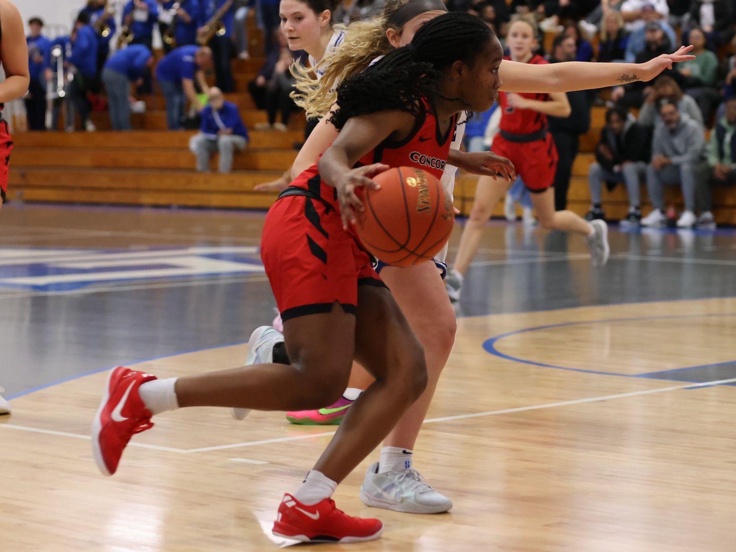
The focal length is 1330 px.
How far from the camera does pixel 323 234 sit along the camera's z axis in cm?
373

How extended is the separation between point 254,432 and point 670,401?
190 centimetres

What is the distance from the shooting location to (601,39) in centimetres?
1822

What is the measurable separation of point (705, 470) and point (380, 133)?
185 centimetres

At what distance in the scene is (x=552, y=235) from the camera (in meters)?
15.5

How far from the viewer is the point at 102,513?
13.6 ft

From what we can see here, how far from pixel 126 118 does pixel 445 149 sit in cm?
1960

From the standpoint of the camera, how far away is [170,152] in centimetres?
2164

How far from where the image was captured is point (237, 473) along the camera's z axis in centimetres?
467

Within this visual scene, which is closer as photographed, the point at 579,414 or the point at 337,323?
the point at 337,323

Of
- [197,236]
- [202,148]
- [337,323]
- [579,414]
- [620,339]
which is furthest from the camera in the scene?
[202,148]

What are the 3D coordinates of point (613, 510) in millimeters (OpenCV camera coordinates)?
(763, 729, 4175)

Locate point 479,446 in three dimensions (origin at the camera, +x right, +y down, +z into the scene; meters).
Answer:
(0.42, 0.65, 5.09)

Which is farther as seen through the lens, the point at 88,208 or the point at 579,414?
the point at 88,208

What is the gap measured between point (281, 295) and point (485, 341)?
164 inches

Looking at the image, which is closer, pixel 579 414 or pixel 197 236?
pixel 579 414

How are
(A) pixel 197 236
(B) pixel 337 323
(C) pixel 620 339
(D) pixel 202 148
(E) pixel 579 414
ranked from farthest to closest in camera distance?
(D) pixel 202 148, (A) pixel 197 236, (C) pixel 620 339, (E) pixel 579 414, (B) pixel 337 323

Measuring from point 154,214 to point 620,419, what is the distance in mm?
14376

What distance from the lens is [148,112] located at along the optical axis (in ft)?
77.6

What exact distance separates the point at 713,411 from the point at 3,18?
3.56 metres

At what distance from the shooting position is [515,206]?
17.9 metres

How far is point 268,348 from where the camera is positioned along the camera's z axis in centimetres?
438

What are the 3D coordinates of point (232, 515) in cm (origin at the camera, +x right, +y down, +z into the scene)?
(-42, 74, 414)
